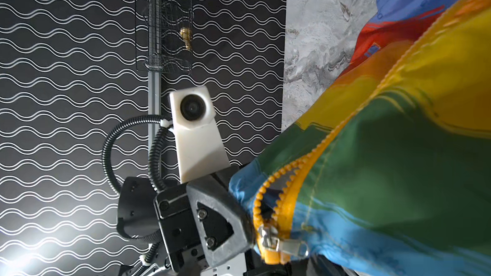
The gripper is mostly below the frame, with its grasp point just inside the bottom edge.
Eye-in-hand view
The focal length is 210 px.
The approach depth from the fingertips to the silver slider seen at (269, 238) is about 0.012 m.
